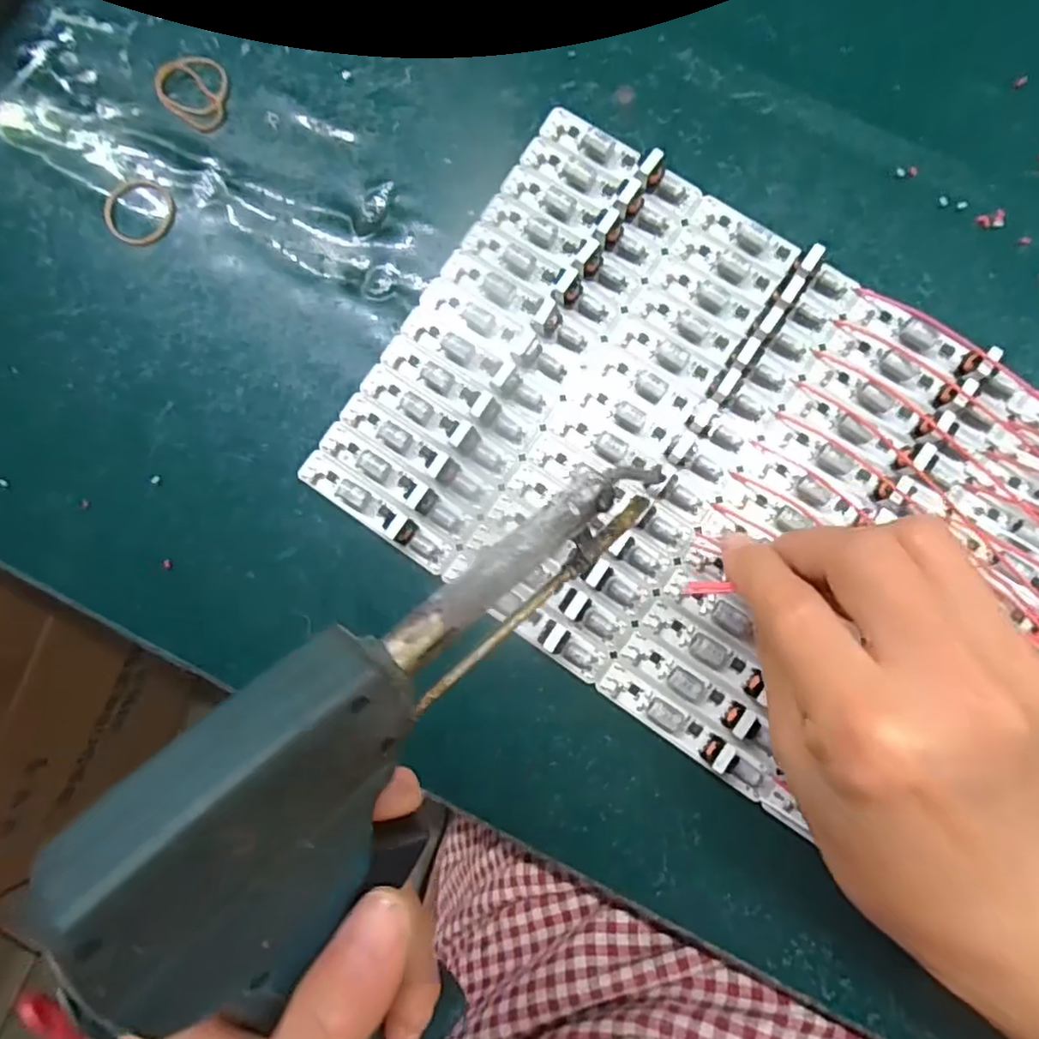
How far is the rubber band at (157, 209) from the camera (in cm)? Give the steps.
Endpoints: (102, 212), (177, 212)
True size ≈ 3.4 cm
Size in pixels = 177 − 102 = 75 px
Focal length ≈ 650 px
Distance from the camera = focal length × true size / size in pixels = 650 × 3.4 / 75 = 29.5 cm
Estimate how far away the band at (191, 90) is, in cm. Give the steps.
Endpoints: (195, 55), (196, 131)
True size ≈ 3.4 cm
Size in pixels = √((196 − 195)² + (131 − 55)²) = 76 px
Distance from the camera = focal length × true size / size in pixels = 650 × 3.4 / 76 = 29.1 cm
